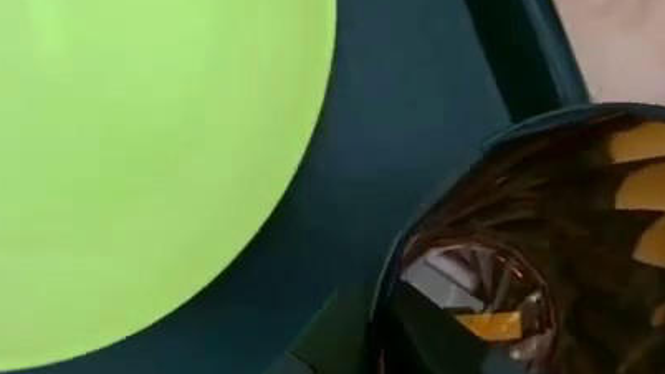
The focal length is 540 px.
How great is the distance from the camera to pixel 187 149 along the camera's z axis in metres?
0.182

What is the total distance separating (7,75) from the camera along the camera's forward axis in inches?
7.37

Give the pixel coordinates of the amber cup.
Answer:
[602, 250]

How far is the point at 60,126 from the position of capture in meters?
0.187

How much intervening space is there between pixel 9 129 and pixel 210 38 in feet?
0.262

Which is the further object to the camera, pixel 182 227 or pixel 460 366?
pixel 182 227

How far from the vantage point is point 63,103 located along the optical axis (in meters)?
0.187

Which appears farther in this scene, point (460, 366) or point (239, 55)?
point (239, 55)

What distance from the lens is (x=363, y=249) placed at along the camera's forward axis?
0.625 ft

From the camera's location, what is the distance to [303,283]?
0.625 ft

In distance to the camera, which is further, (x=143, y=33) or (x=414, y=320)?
(x=143, y=33)

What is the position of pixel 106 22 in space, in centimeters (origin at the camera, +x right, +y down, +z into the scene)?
(-8.0, -5.8, 18.7)

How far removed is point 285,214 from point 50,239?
8.3 centimetres

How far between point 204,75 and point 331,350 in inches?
5.24

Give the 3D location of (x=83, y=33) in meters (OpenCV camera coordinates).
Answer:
(-0.088, -0.054, 0.188)

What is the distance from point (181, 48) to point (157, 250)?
0.229ft

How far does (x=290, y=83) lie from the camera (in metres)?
0.177

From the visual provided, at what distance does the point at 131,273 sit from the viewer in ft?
0.584

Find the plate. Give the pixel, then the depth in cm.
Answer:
(30, 110), 18.7 cm
